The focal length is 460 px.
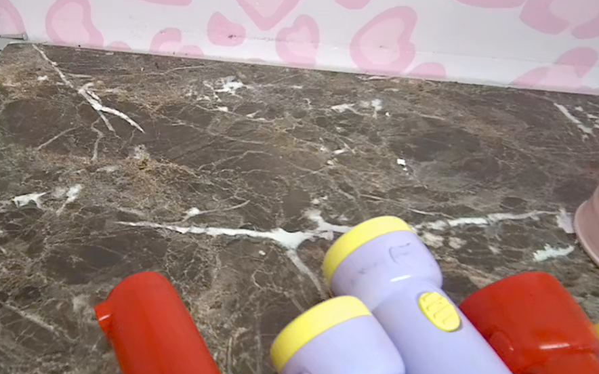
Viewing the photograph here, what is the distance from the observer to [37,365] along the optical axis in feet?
0.596

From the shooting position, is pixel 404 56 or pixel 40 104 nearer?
pixel 40 104

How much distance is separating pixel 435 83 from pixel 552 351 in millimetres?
268

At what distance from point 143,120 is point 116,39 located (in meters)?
0.155

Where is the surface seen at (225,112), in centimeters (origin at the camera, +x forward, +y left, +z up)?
(35.6, 5.9, 5.5)

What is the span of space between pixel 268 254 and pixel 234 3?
25.9 cm

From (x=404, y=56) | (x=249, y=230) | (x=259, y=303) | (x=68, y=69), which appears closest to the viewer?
(x=259, y=303)

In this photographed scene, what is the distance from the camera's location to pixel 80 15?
16.34 inches

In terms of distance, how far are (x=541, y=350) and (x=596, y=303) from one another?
3.79 inches

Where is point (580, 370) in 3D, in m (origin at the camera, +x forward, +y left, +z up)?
(0.211, -0.102, -0.066)

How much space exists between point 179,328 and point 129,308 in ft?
0.077

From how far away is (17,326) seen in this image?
0.628 ft

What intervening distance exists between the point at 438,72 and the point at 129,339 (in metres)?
0.374

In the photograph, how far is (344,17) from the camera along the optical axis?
44.8 cm

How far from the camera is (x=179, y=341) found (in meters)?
0.175

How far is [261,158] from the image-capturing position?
32.4 centimetres

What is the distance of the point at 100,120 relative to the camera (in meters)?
0.319

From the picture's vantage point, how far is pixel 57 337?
194 millimetres

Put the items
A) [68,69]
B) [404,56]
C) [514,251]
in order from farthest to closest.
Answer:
[404,56] → [68,69] → [514,251]

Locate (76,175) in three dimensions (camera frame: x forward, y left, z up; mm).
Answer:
(273, 146, 8)

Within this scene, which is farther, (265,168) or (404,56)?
(404,56)

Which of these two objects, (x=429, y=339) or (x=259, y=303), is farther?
(x=259, y=303)

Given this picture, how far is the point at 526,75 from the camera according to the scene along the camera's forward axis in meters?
0.499
